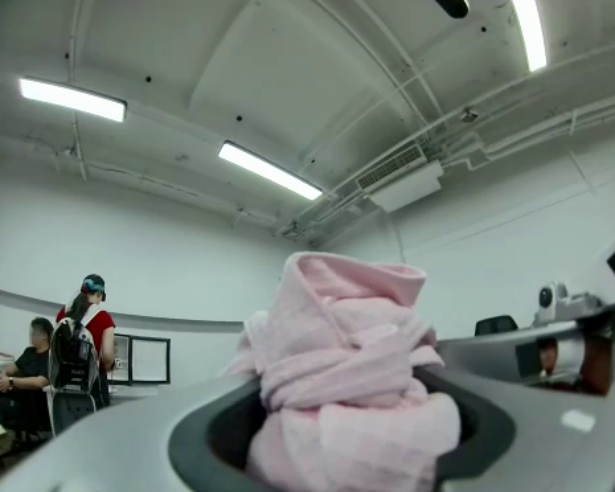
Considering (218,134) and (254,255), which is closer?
(218,134)

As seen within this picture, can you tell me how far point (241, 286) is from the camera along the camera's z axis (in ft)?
9.308

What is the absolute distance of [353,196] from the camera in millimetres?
2791

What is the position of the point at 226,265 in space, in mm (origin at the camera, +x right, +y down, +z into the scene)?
(-1169, 261, 2820)

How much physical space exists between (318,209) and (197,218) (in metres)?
1.852

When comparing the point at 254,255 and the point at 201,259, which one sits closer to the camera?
the point at 201,259

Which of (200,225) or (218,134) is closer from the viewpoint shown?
(218,134)

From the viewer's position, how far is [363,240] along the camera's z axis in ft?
10.441

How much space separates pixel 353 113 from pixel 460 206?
5.719ft

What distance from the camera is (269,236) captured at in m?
3.466

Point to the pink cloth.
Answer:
[343,365]

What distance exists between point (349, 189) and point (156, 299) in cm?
298.4

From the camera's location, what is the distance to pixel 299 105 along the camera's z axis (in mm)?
1943

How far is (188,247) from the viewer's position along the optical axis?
2556 mm

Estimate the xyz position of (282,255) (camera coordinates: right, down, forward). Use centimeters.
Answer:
(-44.2, 17.0, 348.9)

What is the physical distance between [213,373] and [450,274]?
324.9 centimetres

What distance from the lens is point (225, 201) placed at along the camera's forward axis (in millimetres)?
2693

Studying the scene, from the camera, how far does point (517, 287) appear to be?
4.503 feet
